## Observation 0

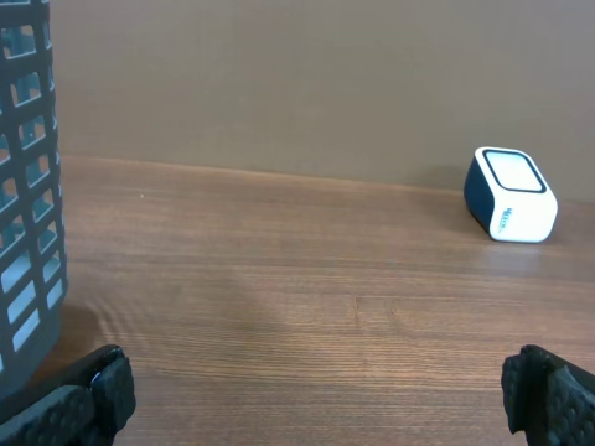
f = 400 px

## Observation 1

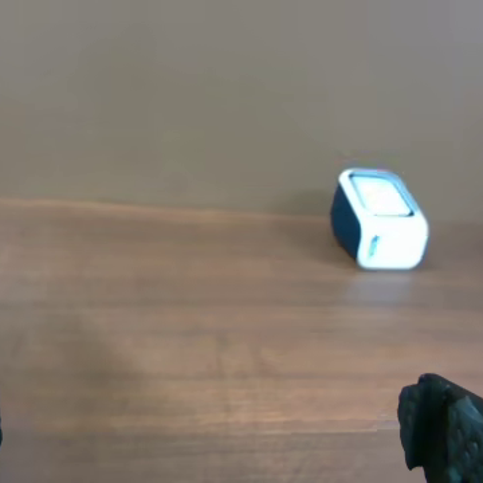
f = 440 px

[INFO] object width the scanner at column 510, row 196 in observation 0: 11.6 centimeters
